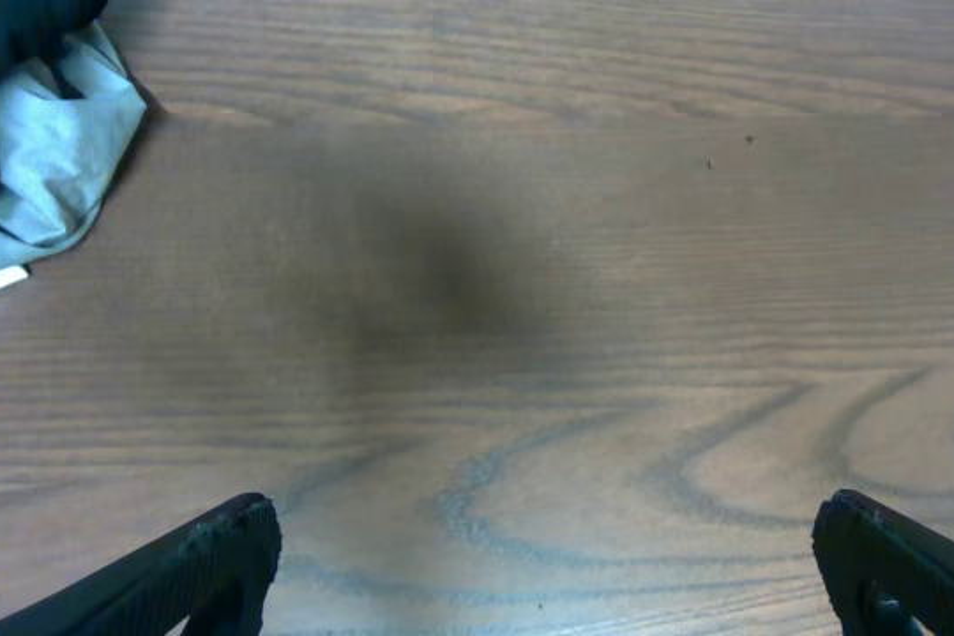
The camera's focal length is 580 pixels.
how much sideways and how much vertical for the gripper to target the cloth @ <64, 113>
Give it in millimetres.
Adjust 210 mm to the left and 44 mm up.
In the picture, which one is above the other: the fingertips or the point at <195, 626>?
In the picture, the fingertips are above the point at <195, 626>.
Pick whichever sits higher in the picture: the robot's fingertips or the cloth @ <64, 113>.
The cloth @ <64, 113> is higher in the picture.
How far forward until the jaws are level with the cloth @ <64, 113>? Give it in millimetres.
188 mm or so.
